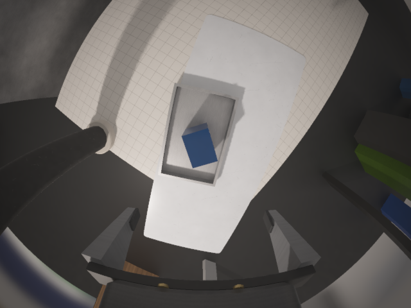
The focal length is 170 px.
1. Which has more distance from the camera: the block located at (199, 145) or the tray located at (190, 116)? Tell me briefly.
The tray is more distant.
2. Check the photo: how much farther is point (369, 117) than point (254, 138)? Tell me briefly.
It's 62 centimeters farther away.
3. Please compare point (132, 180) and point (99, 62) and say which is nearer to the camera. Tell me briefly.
Point (99, 62), I think.
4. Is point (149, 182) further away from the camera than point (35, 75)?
Yes.
